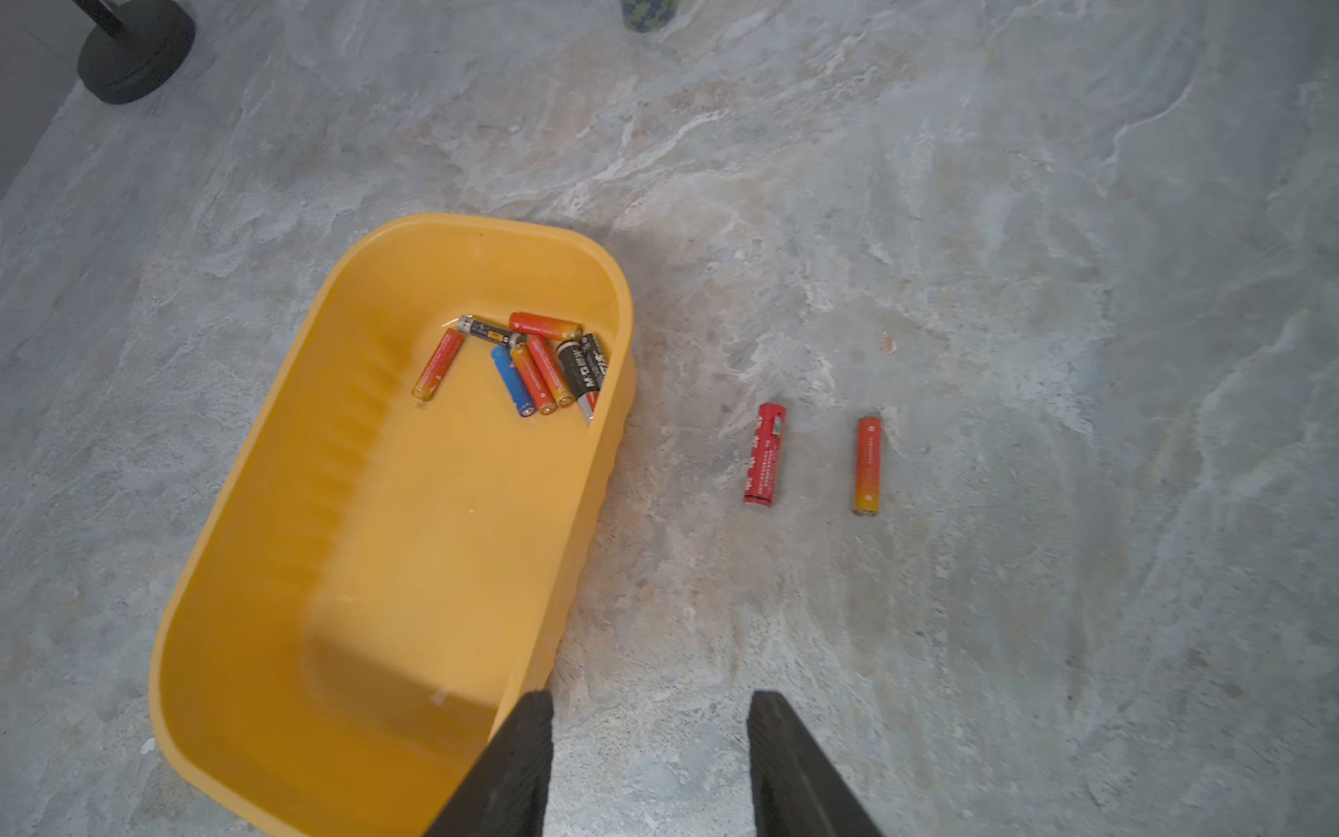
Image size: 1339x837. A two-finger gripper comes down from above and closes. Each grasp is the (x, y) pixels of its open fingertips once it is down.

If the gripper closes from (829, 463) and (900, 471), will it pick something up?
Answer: Yes

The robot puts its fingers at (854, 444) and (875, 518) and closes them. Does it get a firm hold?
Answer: No

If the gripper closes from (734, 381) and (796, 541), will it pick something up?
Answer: No

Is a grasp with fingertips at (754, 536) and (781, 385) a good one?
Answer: Yes

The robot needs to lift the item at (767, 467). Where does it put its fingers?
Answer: [[730, 451], [800, 463]]

